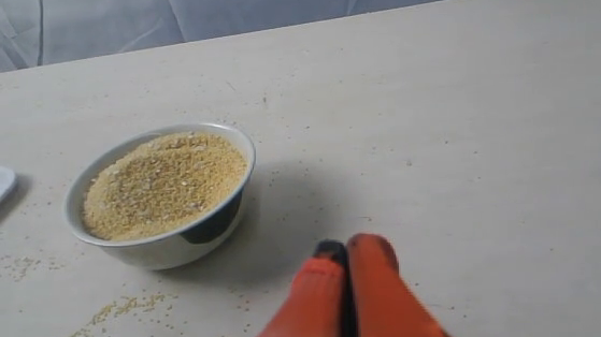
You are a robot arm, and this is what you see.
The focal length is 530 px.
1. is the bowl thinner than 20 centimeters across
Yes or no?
yes
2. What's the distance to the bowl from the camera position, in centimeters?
~31.8 centimeters
